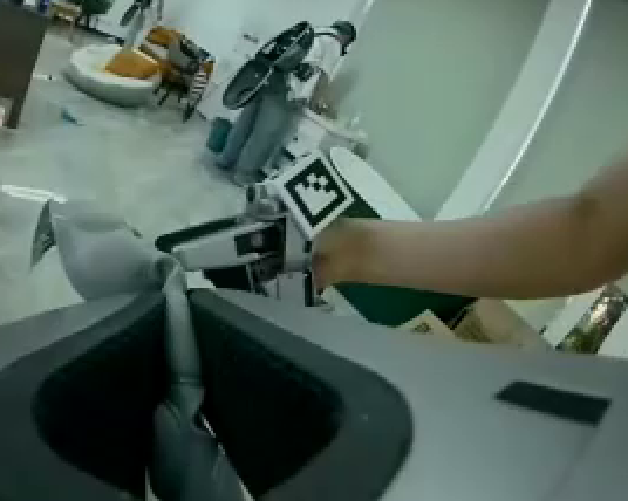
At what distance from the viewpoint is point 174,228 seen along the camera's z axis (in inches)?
75.99

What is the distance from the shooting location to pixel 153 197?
2.003 meters

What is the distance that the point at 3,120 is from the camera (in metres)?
1.445

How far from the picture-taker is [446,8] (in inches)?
104.37

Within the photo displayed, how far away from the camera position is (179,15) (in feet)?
15.261

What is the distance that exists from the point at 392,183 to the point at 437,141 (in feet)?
1.586

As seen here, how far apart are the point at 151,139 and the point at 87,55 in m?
1.262

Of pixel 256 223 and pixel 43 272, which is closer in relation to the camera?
pixel 256 223

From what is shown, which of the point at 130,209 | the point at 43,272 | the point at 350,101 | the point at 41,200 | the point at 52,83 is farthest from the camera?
the point at 350,101

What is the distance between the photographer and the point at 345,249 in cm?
42.3

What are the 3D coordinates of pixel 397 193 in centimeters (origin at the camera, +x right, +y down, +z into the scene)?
(68.0, -43.9, 305.9)

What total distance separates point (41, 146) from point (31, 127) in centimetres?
23.1

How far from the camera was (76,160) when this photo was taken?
1.744m

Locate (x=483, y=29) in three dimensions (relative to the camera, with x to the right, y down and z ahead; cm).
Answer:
(145.0, -154.7, 252.6)

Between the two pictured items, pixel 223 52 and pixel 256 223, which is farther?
pixel 223 52

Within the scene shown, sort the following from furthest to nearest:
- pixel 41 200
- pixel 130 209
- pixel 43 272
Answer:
1. pixel 130 209
2. pixel 41 200
3. pixel 43 272

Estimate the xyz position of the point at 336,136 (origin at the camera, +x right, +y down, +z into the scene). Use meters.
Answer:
(0.201, -0.852, 2.771)

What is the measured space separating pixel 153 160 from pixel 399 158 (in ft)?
6.481

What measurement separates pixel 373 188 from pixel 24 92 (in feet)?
7.760

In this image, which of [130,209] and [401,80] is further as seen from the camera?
[401,80]

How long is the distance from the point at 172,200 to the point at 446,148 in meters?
2.072

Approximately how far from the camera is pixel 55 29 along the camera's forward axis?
3.397m

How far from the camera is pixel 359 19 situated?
3047 mm
